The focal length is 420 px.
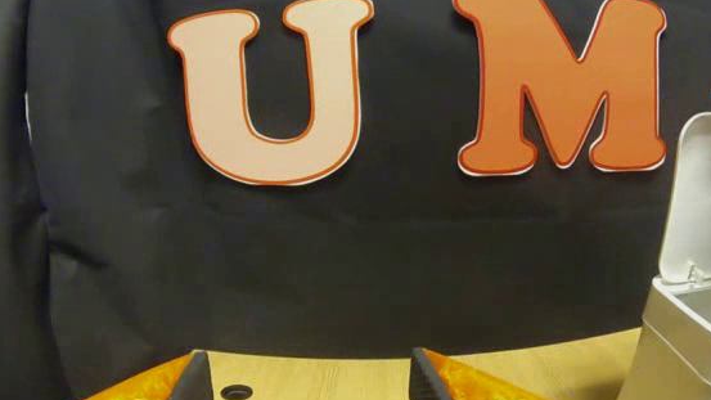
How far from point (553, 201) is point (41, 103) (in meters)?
0.843

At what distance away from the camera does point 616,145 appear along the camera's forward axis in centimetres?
54.6

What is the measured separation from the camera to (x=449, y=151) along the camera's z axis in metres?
0.564

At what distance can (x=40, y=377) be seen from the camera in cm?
49.3

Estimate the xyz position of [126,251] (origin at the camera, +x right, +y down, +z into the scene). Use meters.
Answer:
(-0.368, 0.100, 0.591)

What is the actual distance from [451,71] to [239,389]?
0.662 meters

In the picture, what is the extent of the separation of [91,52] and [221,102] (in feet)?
0.813

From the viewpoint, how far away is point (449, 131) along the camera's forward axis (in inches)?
21.89

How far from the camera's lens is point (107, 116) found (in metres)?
0.544

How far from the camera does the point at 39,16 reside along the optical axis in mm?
489

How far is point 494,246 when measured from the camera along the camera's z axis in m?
0.608

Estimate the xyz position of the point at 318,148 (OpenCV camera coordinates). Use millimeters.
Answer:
(-51, -81, 566)

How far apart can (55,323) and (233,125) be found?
50.8 centimetres

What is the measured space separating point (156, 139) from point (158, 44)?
175 millimetres

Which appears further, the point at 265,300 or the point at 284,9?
the point at 265,300

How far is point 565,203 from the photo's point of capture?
1.911 feet

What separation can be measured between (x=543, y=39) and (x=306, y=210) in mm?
453

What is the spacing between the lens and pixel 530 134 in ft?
1.809

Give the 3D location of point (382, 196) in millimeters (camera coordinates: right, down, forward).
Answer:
(39, -6, 589)
